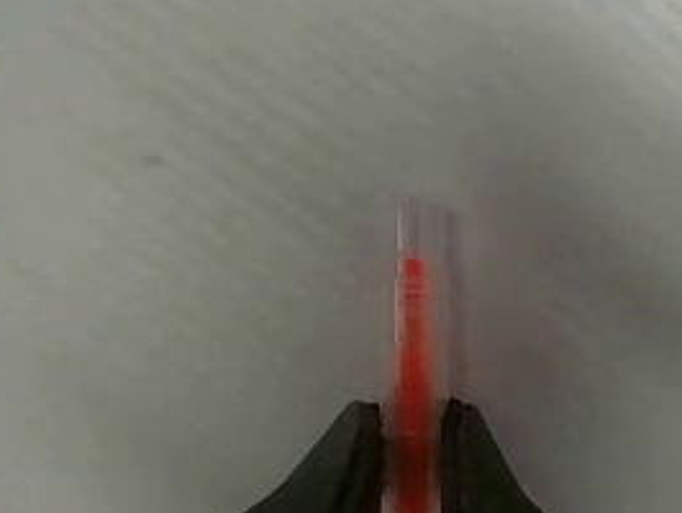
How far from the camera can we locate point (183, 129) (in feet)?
0.495

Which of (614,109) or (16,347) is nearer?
(614,109)

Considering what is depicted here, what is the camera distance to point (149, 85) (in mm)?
150

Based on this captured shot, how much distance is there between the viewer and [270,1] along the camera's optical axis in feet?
0.472

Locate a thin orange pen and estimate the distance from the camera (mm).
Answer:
[411, 303], 148 mm

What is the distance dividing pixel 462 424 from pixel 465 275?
0.025 m

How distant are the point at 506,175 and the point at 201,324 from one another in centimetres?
5.2

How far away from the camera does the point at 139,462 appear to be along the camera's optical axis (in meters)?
0.165

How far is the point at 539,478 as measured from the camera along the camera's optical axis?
15.2 centimetres

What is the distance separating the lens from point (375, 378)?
0.154m

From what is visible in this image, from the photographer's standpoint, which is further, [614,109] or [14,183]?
[14,183]

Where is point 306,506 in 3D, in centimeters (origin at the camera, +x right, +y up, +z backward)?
(-0.3, -2.5, -10.0)

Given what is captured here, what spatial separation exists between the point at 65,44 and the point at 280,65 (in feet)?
0.104

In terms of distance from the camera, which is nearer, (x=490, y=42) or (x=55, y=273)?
(x=490, y=42)

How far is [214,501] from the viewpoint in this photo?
0.164 meters

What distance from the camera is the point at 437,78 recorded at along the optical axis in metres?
0.142

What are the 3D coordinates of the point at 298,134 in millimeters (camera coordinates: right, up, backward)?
(-6, 17, -147)

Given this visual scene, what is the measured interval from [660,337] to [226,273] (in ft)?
0.214
